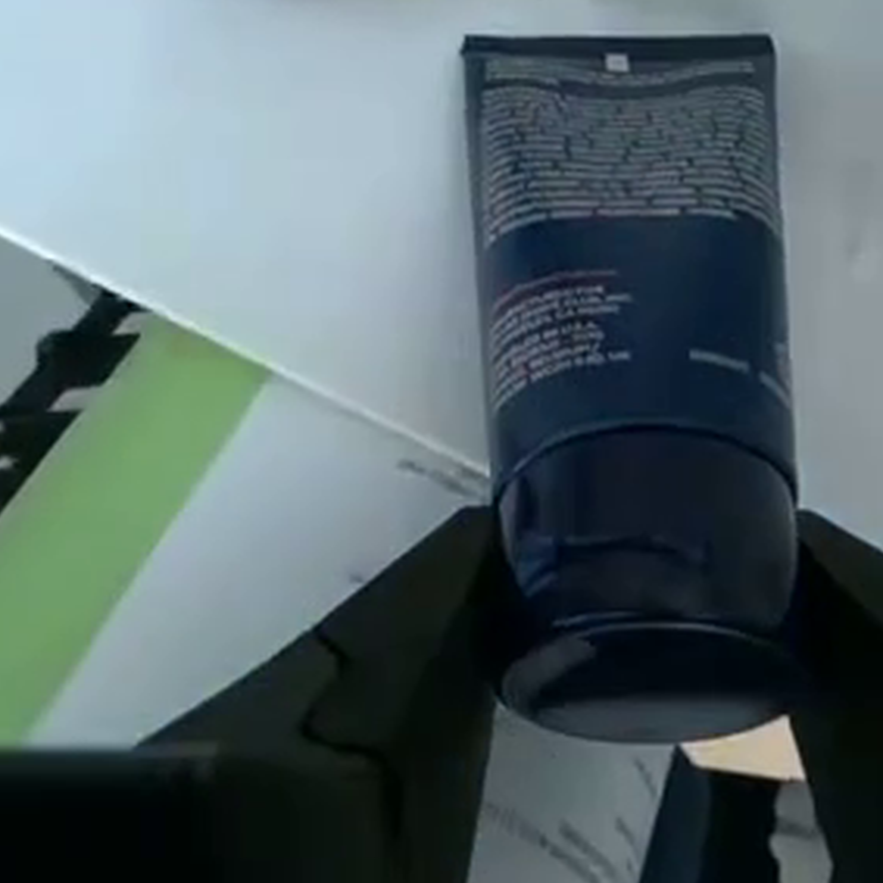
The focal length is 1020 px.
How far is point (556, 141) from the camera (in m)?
0.107
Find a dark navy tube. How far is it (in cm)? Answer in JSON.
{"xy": [625, 204], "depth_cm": 10.3}
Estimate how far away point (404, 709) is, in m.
0.064
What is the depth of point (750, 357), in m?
0.098
